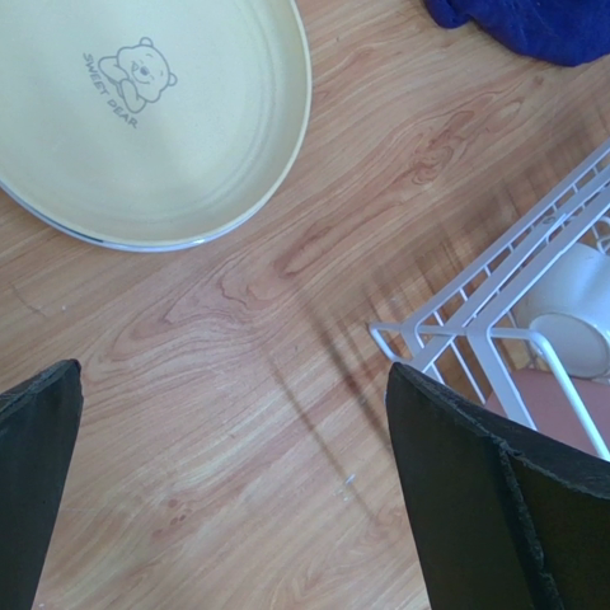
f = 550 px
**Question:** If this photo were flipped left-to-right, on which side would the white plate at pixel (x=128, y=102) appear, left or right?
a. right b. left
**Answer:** a

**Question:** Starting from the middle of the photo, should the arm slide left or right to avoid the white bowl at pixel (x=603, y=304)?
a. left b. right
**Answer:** a

